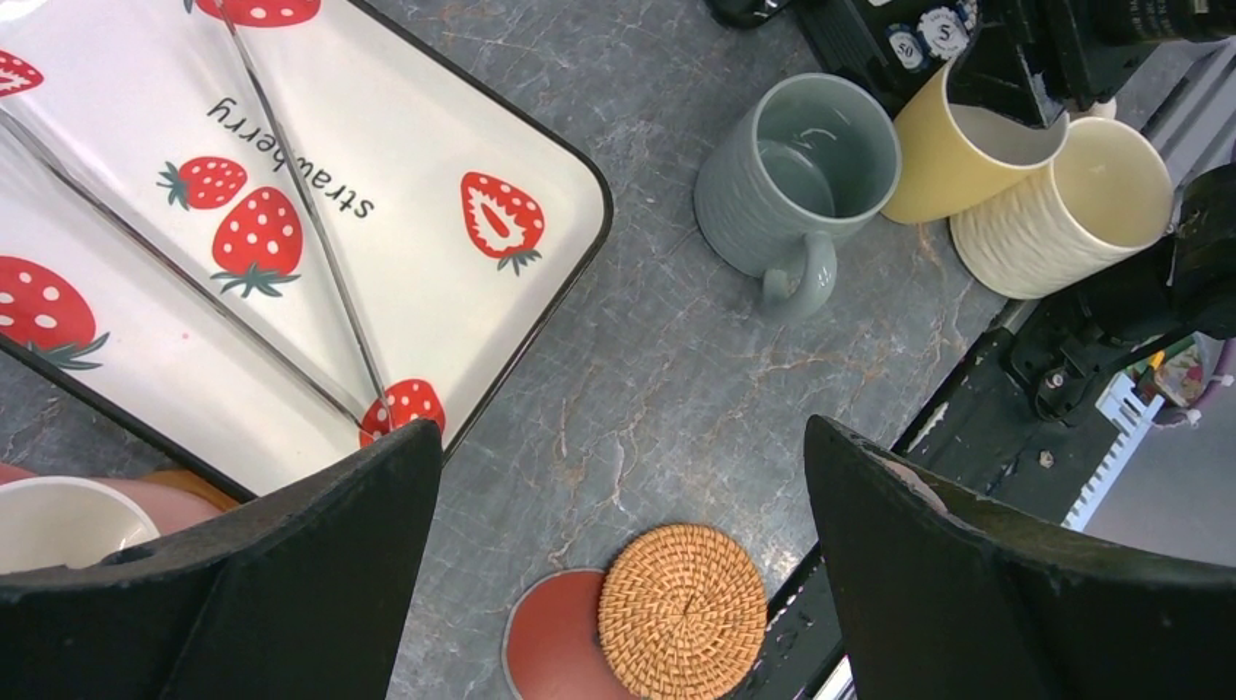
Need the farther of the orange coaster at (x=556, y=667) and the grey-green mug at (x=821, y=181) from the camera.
grey-green mug
